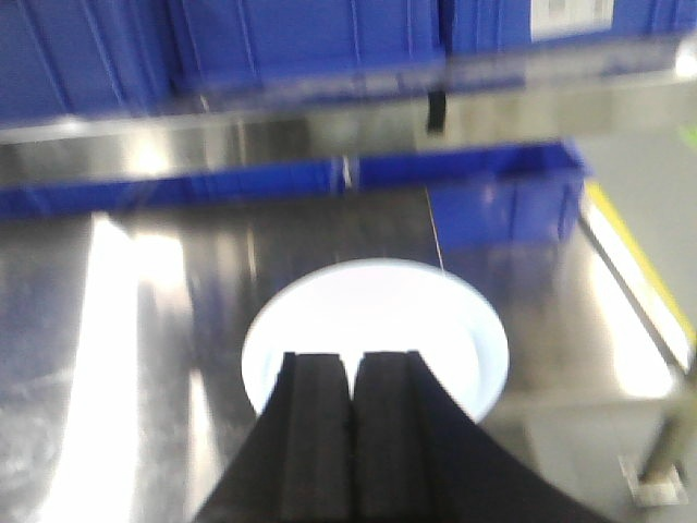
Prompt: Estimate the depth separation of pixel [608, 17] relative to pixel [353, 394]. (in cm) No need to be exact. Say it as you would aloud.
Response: fifty-nine centimetres

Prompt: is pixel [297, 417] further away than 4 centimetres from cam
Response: yep

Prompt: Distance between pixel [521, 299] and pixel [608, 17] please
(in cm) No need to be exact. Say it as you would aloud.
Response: fifty-five centimetres

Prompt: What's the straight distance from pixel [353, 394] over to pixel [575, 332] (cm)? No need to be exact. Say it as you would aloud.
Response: ninety-eight centimetres

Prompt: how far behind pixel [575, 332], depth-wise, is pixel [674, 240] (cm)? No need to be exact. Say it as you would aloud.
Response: fifty-five centimetres

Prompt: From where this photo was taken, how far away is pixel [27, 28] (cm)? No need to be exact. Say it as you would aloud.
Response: fifty-eight centimetres

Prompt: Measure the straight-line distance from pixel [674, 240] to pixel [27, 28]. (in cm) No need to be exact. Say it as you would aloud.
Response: one hundred sixty centimetres

